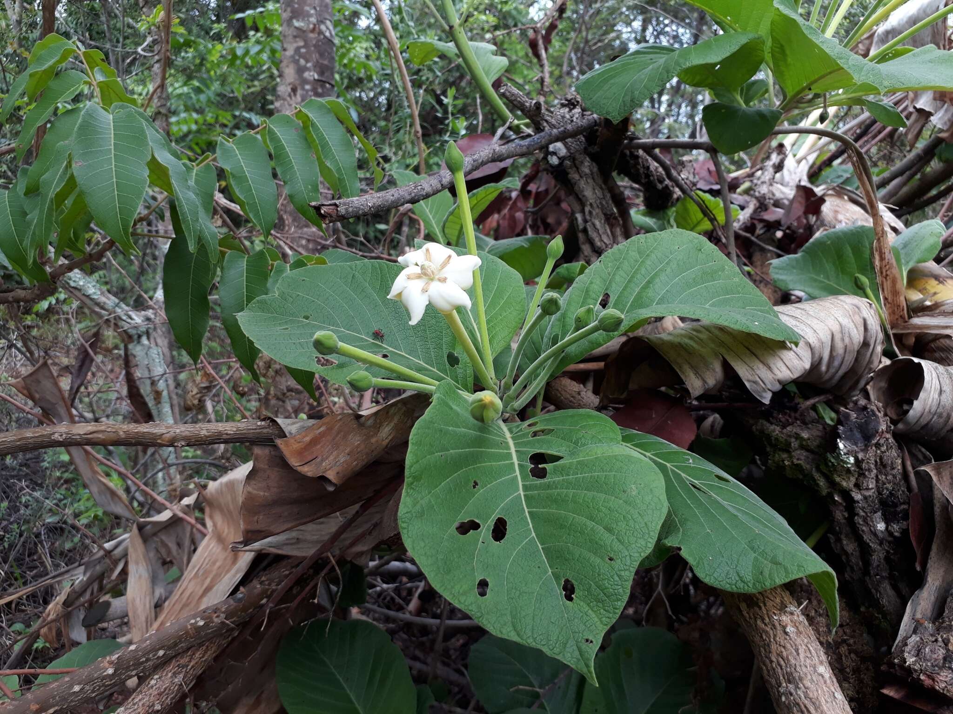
Input: Find the depth of the dry banana leaf sheath at (x=778, y=362).
Output: ~59.0 centimeters
Input: Say the depth of point (x=946, y=472).
Output: ~57.6 centimeters
Input: How much extra distance from the camera does point (x=612, y=132) have compared with the green leaf at (x=530, y=522)?
Output: ~34.4 centimeters
Input: Is it point (x=271, y=325) or point (x=253, y=200) that's closer to the camera?
Output: point (x=271, y=325)
